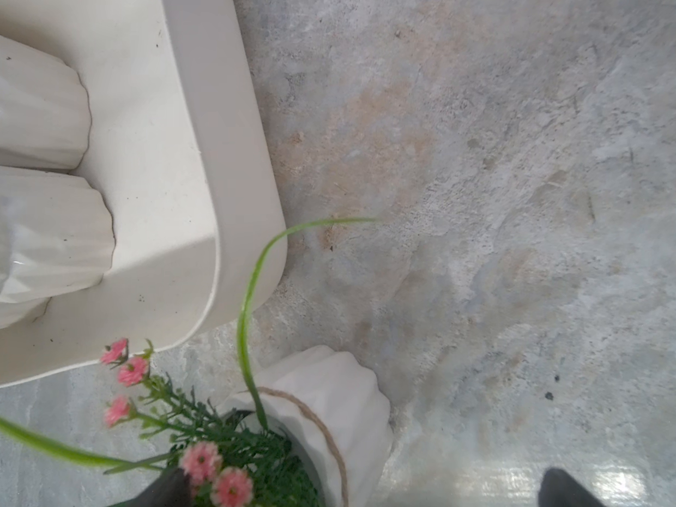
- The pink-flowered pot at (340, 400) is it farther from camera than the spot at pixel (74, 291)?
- no
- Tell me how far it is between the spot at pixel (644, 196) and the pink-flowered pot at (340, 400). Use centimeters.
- roughly 16.5 cm
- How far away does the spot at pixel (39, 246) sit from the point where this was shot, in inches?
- roughly 10.2 in
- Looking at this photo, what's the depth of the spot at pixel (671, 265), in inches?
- roughly 5.9 in
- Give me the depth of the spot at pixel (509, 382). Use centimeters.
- roughly 18.2 cm
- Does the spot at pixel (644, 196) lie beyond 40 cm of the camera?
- no
